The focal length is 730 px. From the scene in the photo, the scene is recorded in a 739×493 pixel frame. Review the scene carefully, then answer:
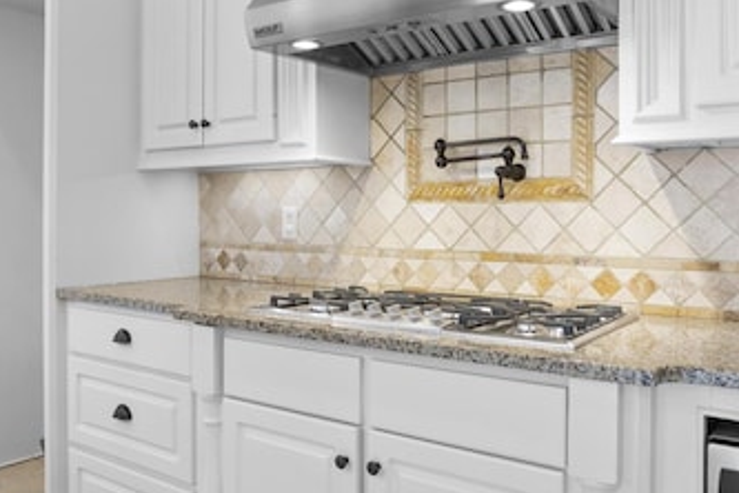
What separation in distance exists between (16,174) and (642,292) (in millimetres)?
2783

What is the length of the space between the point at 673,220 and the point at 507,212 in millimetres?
475

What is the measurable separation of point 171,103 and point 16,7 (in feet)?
4.15

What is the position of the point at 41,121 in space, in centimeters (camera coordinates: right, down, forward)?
(-157, -60, 347)

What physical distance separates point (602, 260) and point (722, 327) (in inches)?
14.6

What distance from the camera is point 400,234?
243cm

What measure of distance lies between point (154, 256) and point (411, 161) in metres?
1.13

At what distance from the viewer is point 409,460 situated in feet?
5.27

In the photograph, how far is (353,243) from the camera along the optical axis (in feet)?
8.37

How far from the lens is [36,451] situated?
350 cm

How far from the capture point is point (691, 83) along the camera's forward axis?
160 cm

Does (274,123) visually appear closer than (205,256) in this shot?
Yes

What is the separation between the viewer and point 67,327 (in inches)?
100

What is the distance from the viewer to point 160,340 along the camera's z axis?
220 cm

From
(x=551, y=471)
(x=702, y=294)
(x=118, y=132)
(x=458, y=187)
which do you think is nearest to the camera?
(x=551, y=471)

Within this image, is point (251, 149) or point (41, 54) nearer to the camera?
point (251, 149)

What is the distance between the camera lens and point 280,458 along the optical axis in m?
1.83

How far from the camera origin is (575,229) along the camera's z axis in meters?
2.07

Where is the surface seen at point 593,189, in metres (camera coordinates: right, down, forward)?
(0.62, -0.16, 2.04)

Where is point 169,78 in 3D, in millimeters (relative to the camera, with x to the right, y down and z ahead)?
(-722, -608, 2631)

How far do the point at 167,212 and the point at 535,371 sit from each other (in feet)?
6.25

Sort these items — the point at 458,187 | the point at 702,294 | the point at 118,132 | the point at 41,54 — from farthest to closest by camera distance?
the point at 41,54 → the point at 118,132 → the point at 458,187 → the point at 702,294

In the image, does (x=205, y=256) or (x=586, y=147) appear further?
(x=205, y=256)
